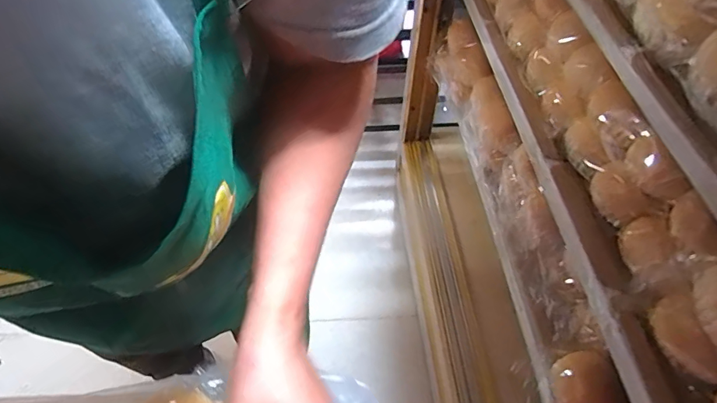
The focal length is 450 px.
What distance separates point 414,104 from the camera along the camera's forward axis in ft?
3.55

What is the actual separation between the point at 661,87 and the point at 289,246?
0.31 metres

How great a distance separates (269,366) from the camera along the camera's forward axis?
0.29 m

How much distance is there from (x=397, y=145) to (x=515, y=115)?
648 millimetres

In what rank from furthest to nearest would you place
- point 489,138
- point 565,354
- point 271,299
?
point 489,138 → point 565,354 → point 271,299

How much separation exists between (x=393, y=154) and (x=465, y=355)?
647 millimetres

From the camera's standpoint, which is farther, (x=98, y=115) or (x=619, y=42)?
(x=619, y=42)

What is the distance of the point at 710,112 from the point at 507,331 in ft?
1.84

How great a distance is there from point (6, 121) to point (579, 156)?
0.55 metres

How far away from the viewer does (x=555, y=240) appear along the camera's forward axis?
63.0cm

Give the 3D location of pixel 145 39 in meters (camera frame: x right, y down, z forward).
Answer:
(-0.074, -0.056, 0.156)

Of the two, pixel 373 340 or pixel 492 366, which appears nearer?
pixel 492 366

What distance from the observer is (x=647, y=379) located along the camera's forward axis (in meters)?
0.41

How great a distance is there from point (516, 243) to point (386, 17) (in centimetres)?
53.2

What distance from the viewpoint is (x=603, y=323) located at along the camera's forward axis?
17.98 inches

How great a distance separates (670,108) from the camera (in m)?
0.36

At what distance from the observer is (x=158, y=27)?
0.515 ft

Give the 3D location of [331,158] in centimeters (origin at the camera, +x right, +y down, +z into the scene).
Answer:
(-1.9, -2.9, 31.0)

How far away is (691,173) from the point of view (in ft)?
1.11

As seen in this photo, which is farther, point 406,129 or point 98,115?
point 406,129

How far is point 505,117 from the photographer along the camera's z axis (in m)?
0.73

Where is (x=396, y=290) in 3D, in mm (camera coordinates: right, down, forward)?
(86, 213, 1066)

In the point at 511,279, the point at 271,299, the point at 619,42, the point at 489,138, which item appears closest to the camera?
the point at 271,299
